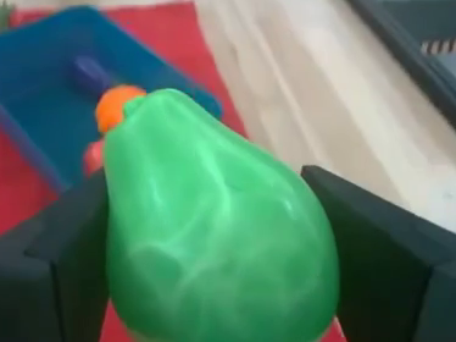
Input: State the distance between the gripper fingertips and the green pear at (x=205, y=231). In m, please. Roughly is fine.
Output: Around 0.03 metres
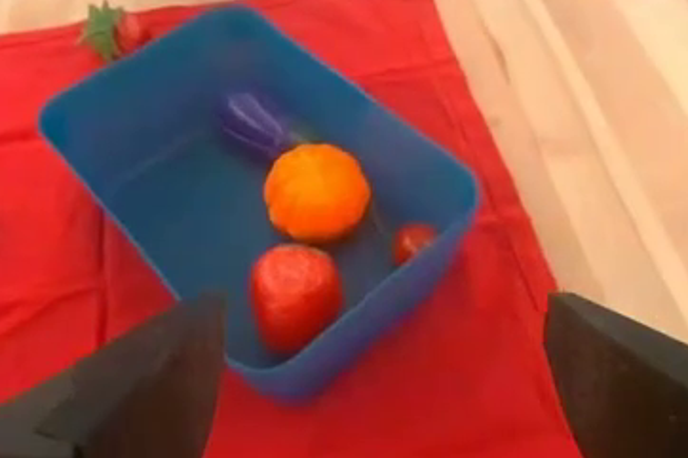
Input: State the distance between the gripper fingertips and the orange fruit at (x=318, y=189). In m, please. Roughly is fine.
Output: Around 0.20 metres
